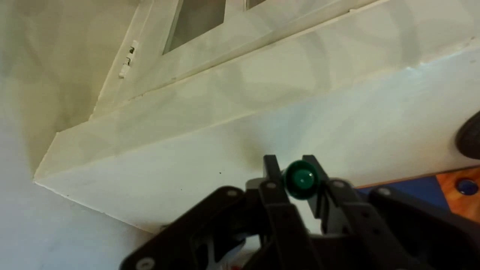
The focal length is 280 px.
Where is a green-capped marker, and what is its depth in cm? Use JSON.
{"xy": [300, 174], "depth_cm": 14.6}
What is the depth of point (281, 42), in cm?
20.8
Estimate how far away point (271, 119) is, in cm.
18.5
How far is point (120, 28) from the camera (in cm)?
44.7
